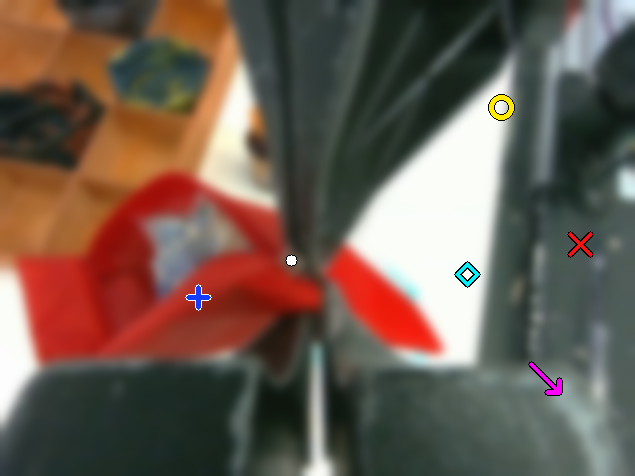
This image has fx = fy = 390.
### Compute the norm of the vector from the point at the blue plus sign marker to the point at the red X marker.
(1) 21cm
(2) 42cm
2

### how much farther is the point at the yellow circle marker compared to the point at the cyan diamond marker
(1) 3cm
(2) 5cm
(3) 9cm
3

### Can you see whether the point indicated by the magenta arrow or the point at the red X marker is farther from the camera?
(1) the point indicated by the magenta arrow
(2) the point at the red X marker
2

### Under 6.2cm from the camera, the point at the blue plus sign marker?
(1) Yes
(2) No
2

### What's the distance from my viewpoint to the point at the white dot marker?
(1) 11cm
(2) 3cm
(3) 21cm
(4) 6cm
1

